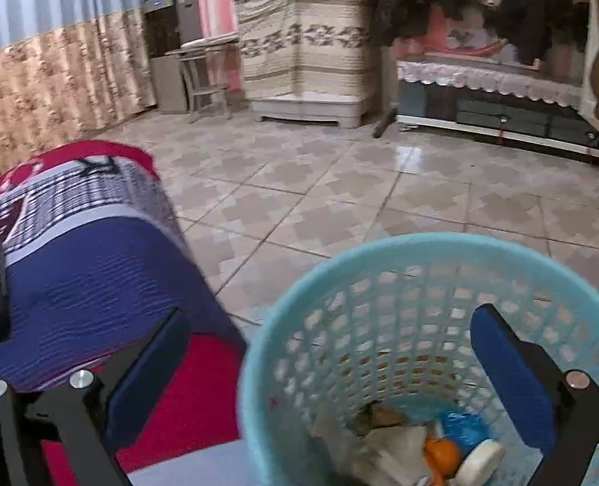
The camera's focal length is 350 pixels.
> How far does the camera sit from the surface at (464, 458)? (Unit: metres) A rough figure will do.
Estimated at 0.27 metres.
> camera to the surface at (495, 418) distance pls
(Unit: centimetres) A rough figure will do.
Estimated at 29 centimetres.
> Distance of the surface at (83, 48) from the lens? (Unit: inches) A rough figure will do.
Its depth is about 76 inches.
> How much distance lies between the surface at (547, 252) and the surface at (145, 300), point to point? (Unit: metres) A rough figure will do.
Roughly 1.11 metres in a straight line.
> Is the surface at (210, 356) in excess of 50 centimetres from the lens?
no
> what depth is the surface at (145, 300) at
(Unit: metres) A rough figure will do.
It's roughly 0.23 metres from the lens.
